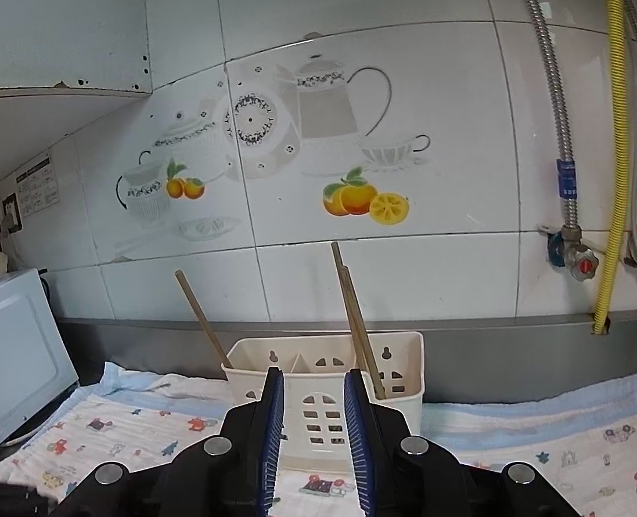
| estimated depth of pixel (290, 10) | 362 mm |
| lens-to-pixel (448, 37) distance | 328 mm |
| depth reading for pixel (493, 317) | 406 mm |
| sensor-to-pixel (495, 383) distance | 400 mm |
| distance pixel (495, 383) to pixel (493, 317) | 88 mm |
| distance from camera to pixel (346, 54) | 365 mm |
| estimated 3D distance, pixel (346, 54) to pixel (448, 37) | 119 mm |
